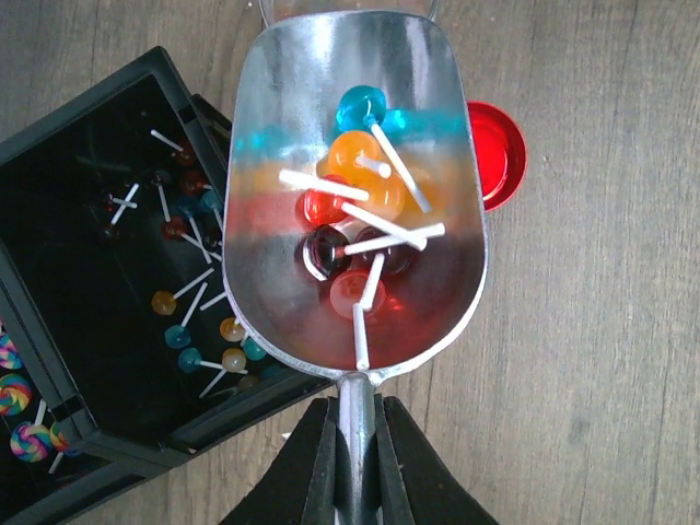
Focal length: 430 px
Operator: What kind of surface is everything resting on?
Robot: A greyish-brown wood-grain surface.
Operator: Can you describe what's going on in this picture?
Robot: A gripper is holding a metal scoop with several colourful lollipops in it, including blue, orange, red and dark ones. To the left is a black container with more lollipops inside, and some swirly rainbow ones are at the far left edge. A round red object peeks out from behind the scoop on the right.
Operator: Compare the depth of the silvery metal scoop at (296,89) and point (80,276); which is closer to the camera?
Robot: the silvery metal scoop at (296,89)
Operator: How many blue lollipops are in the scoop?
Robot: There is one blue lollipop in the scoop.
